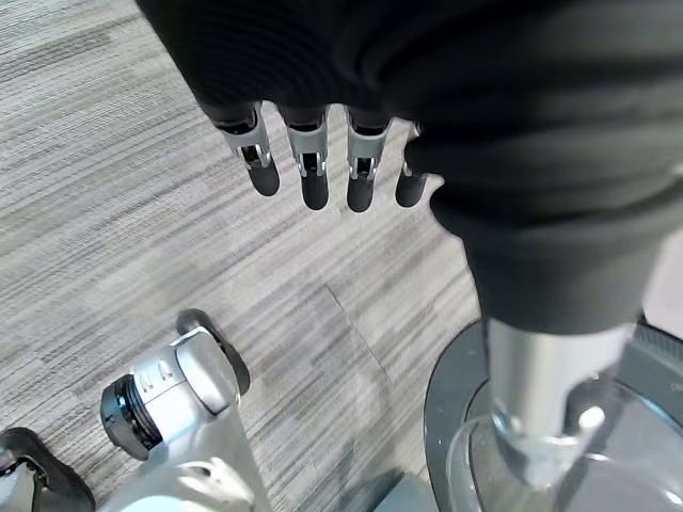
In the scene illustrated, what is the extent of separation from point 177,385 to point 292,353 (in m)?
0.366

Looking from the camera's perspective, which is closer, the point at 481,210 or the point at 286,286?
the point at 481,210

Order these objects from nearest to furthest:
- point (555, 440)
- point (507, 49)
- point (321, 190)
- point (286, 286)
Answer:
point (507, 49), point (555, 440), point (321, 190), point (286, 286)

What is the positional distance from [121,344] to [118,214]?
0.652ft

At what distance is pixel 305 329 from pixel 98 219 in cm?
37.9

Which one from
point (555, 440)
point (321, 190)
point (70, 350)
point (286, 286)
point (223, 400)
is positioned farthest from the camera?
point (286, 286)

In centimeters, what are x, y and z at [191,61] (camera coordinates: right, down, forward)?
(-3.7, -5.0, 7.9)

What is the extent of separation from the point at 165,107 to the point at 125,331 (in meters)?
0.367

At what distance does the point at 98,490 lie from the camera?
0.488 metres

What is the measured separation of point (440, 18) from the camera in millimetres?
48

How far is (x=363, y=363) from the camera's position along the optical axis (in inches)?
27.97

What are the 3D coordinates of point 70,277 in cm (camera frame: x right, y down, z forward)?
(-40.8, 0.5, 48.9)

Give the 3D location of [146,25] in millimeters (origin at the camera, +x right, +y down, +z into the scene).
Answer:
(-332, -410, 545)

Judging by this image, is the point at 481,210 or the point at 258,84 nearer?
the point at 481,210

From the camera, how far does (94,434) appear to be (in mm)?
490

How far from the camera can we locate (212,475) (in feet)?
0.710

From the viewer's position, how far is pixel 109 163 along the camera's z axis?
513mm

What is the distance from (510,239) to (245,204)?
0.597 metres

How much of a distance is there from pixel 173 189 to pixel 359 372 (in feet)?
1.609

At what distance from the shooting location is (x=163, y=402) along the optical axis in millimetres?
267

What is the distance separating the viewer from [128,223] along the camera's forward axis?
52.1 cm

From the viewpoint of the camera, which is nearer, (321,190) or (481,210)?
(481,210)

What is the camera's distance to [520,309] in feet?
0.218
